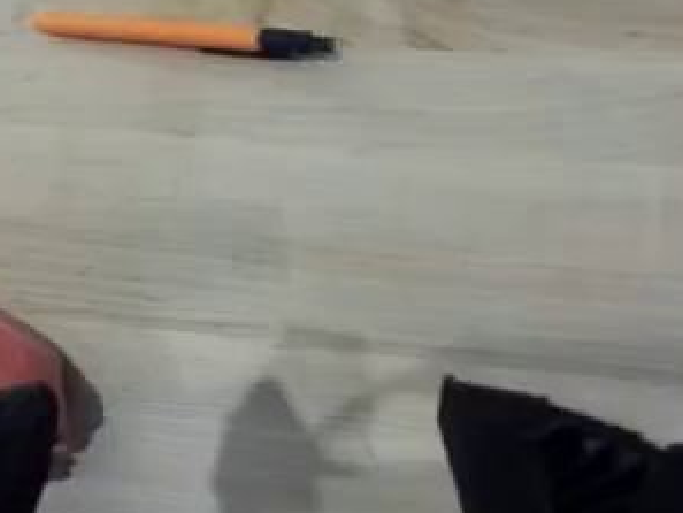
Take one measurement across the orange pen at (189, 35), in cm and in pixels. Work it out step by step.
Real size: about 14.6 cm
Edge pixels: (32, 22), (335, 48)
Apparent size = sqrt((335 - 32)^2 + (48 - 22)^2) = 304 px
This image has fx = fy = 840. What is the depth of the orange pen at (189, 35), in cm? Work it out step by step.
Distance from the camera = focal length * real size / apparent size = 840 * 14.6 / 304 = 40.3 cm
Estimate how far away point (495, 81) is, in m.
0.37
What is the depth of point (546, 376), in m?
0.36
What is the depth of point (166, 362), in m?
0.39
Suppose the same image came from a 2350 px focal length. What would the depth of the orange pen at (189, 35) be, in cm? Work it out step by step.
Distance from the camera = focal length * real size / apparent size = 2350 * 14.6 / 304 = 112.9 cm
